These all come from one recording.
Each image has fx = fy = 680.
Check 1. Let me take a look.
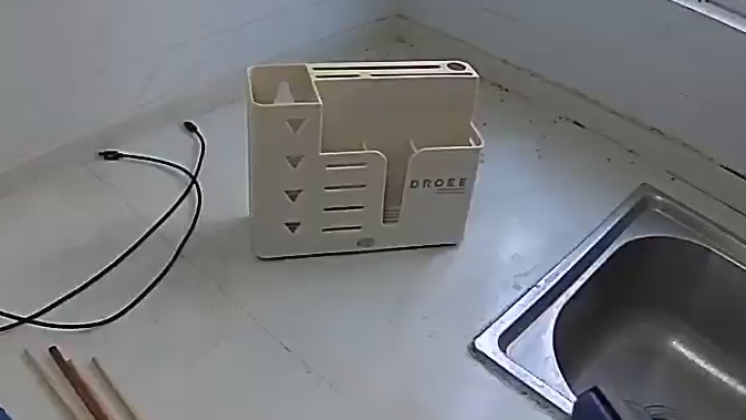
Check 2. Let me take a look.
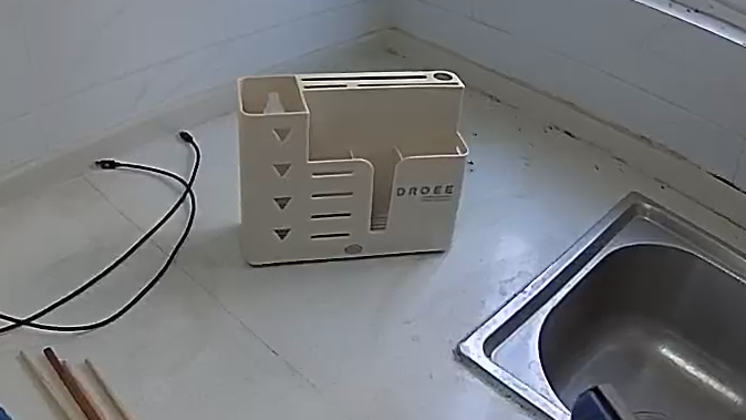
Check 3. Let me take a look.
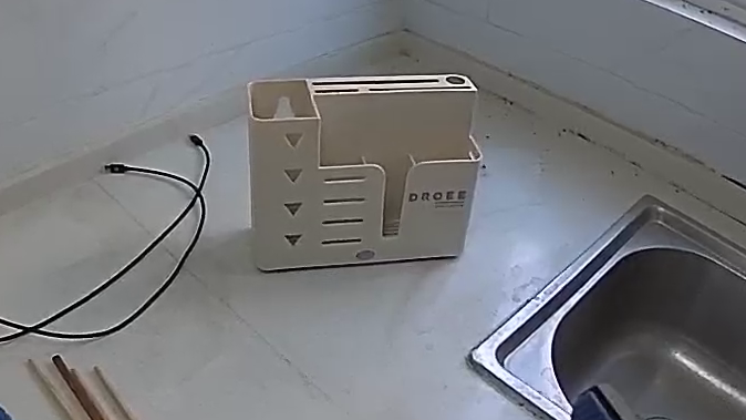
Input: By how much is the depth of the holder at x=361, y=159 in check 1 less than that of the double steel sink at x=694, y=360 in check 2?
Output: 128 mm
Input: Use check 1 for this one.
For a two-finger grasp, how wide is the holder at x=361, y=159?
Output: around 211 mm
